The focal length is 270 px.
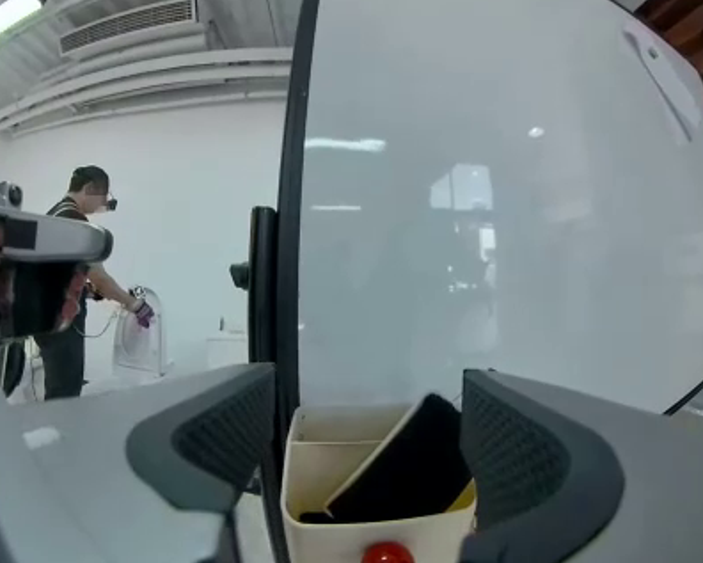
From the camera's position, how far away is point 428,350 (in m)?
0.23

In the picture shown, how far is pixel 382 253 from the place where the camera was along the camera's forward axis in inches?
9.06

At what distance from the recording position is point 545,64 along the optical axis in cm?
24.1

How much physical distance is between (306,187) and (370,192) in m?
0.06

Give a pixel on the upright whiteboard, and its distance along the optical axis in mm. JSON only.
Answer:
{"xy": [503, 199], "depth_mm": 239}

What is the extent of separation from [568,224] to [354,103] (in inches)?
10.65

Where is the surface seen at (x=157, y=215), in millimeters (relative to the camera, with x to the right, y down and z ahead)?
(-1612, -494, 1908)

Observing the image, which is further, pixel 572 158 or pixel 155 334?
pixel 155 334

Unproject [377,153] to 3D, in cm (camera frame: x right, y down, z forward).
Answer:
(2.3, -11.7, 22.7)

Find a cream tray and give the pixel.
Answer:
[323,544]

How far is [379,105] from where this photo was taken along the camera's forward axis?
226mm

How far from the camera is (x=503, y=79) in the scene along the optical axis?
236 mm

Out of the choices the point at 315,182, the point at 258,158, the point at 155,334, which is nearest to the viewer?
the point at 315,182

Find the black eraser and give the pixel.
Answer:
[403, 464]

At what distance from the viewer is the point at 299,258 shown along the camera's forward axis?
8.80 inches

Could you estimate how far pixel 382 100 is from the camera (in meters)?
0.23

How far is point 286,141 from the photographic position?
22.2cm

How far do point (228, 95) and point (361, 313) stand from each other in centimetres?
255.1

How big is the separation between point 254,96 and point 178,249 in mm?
1439

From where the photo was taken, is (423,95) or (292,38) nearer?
(423,95)
